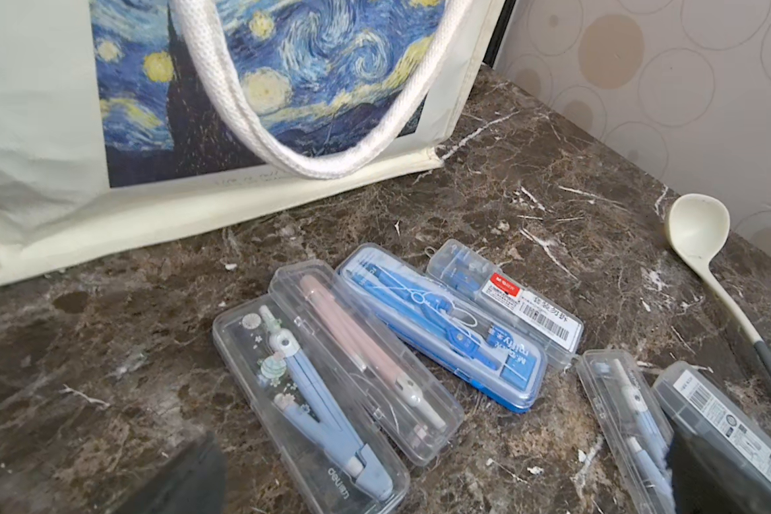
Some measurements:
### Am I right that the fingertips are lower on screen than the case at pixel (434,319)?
yes

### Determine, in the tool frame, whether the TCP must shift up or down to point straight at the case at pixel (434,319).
down

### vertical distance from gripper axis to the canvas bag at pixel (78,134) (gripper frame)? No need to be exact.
up by 2 cm

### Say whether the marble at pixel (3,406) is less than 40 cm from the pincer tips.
yes

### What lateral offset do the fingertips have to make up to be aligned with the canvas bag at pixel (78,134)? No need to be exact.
left by 18 cm

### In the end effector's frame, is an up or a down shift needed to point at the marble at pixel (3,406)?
down

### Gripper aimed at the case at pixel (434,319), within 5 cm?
no

